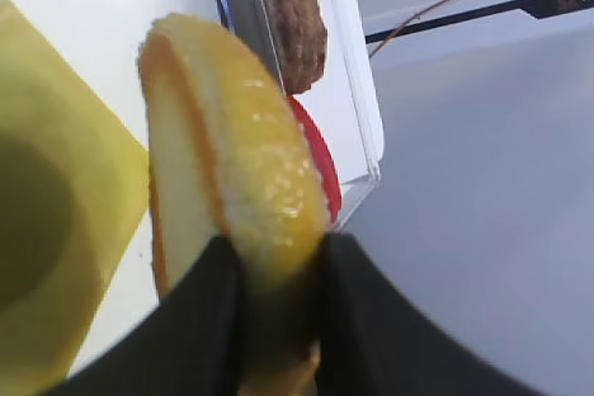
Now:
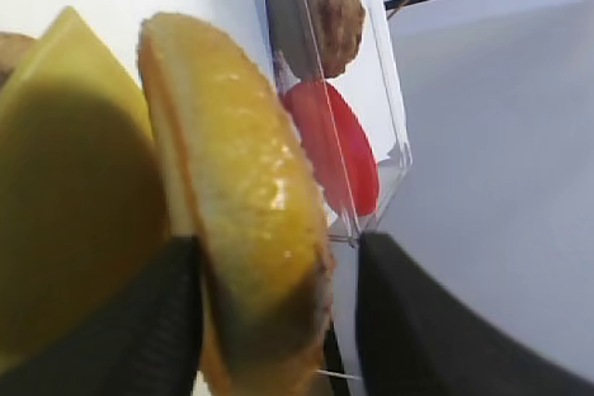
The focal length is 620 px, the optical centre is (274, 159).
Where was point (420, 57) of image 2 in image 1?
[412, 89]
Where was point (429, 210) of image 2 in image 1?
[423, 241]
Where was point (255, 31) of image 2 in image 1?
hidden
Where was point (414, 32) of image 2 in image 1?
[399, 63]
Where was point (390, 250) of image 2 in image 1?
on the gripper
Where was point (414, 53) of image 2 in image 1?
[406, 86]
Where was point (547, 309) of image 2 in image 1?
[542, 342]
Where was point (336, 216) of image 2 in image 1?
hidden
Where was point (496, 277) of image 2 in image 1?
[491, 309]
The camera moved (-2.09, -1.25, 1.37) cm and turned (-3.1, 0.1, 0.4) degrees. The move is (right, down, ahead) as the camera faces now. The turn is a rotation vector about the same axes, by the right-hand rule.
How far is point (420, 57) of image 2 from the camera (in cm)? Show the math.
Match in image 1: (412, 89)
Lens distortion: small
Corrected for the turn = (412, 89) rotated by (3.1, -0.1, -0.4) degrees = (411, 54)
Parallax in x = 411 - 420 = -9 px, too small to triangulate
Estimated depth ~ 172.9 cm
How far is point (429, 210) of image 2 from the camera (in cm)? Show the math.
Match in image 1: (423, 241)
Lens distortion: small
Corrected for the turn = (423, 241) rotated by (3.1, -0.1, -0.4) degrees = (421, 206)
Parallax in x = 421 - 429 = -8 px, too small to triangulate
Estimated depth ~ 185.1 cm
